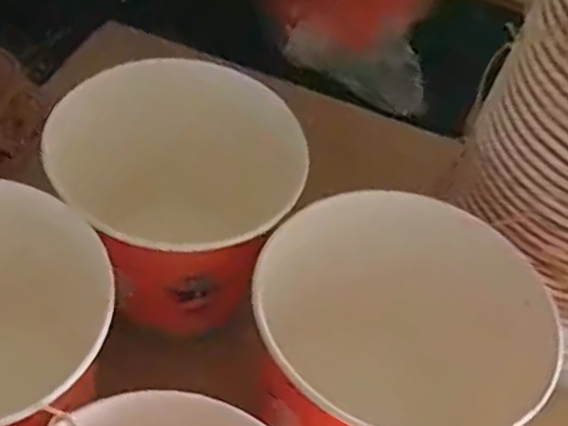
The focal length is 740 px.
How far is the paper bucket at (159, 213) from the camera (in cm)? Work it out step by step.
Edge pixels: (174, 58), (174, 334)
Real size ≈ 17.5 cm
Size in the image = 334 - 58 = 276 px
Distance from the camera = focal length × real size / size in the image = 740 × 17.5 / 276 = 46.9 cm
